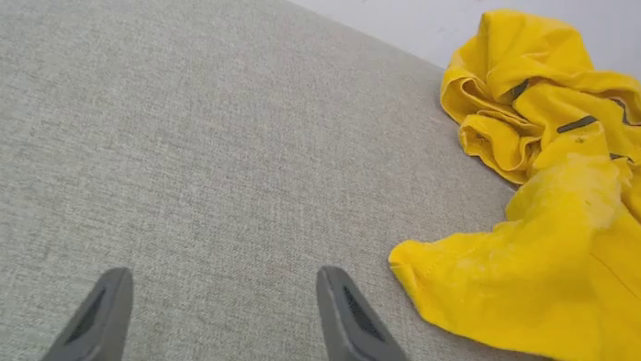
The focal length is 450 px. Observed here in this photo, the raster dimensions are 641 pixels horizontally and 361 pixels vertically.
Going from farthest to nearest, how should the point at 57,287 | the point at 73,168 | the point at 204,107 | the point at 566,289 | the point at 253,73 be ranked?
the point at 253,73, the point at 204,107, the point at 566,289, the point at 73,168, the point at 57,287

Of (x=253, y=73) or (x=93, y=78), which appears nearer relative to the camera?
(x=93, y=78)

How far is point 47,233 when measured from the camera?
0.137 metres

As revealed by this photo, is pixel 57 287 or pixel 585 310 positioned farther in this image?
pixel 585 310

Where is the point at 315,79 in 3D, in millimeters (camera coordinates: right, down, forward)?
(-4, -61, 283)

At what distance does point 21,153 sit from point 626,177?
0.305 meters

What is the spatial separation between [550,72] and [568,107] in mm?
26

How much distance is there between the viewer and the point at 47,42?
7.82 inches

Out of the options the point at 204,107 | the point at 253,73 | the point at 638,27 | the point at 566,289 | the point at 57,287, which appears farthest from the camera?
the point at 638,27

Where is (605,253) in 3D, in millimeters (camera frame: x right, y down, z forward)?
(142, 37, 249)

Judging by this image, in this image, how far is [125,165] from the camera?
0.168 meters

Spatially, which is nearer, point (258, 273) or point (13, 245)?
point (13, 245)

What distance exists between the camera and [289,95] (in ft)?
0.838

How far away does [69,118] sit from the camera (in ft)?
0.563

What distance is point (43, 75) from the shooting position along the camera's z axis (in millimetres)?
181

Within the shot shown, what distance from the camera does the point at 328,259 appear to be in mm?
185

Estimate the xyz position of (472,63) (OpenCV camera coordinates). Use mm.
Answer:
(102, -79, 337)

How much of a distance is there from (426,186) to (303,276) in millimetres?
103

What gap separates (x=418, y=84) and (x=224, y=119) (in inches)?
7.15

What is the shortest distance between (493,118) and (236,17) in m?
0.176

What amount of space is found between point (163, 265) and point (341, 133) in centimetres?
13.1

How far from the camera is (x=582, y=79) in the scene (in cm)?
30.9

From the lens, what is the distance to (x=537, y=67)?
12.20 inches
